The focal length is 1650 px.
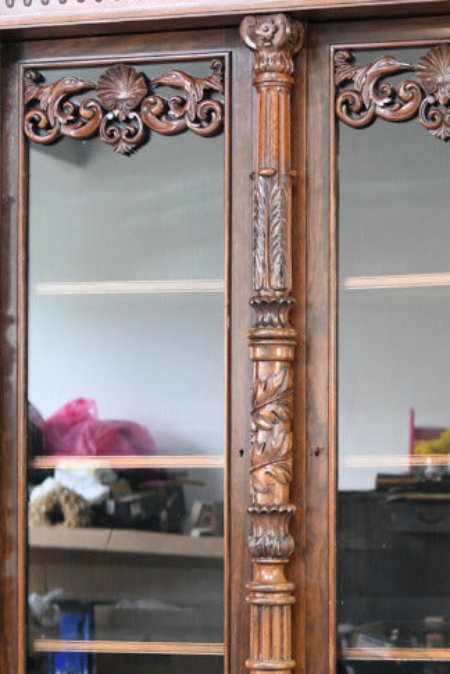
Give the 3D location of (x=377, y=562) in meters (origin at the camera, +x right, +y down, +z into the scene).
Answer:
(0.28, 0.42, 3.04)

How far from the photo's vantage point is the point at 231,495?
10.2 feet

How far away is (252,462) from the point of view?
3069mm

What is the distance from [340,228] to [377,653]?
80cm

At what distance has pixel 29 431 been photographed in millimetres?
3249

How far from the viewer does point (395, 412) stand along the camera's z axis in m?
3.06

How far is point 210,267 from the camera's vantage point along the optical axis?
3177 millimetres

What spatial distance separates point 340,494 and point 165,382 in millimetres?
409

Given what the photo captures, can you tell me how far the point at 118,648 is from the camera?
3162 mm

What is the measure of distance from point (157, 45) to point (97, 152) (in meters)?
0.24

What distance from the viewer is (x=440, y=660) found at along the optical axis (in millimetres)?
2991

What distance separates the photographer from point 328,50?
10.3ft

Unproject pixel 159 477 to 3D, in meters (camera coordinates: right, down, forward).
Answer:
(-0.13, 0.27, 3.18)

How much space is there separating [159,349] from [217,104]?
48cm

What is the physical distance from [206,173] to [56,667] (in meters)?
1.00

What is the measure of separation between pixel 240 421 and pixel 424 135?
64 cm

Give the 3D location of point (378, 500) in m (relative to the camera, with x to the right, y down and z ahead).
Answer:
(0.29, 0.31, 3.05)

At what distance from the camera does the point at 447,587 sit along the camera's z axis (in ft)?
9.85
